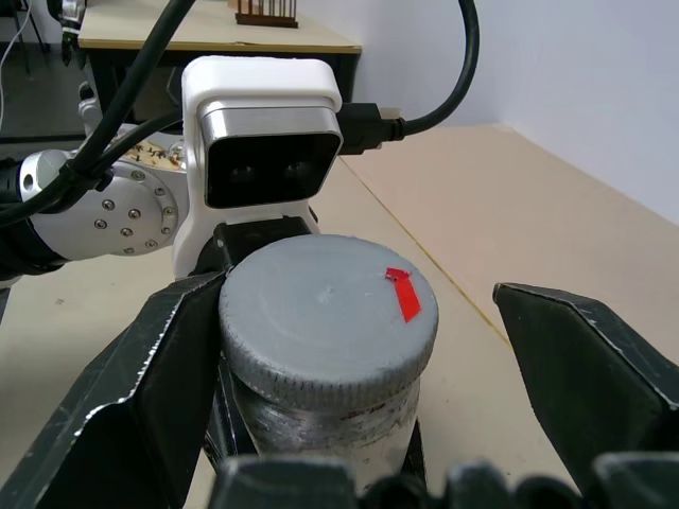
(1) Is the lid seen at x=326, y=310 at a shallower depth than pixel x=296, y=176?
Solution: yep
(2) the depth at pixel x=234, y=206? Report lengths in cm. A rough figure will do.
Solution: 14 cm or so.
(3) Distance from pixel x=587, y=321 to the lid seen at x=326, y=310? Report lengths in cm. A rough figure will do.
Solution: I get 5 cm.
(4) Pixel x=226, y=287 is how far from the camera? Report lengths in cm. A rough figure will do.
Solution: Maybe 9 cm.
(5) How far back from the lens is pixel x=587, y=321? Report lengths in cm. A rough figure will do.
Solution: Approximately 7 cm.
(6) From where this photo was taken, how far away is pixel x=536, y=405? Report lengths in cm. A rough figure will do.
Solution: It's 9 cm away.
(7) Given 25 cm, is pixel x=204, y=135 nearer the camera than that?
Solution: yep
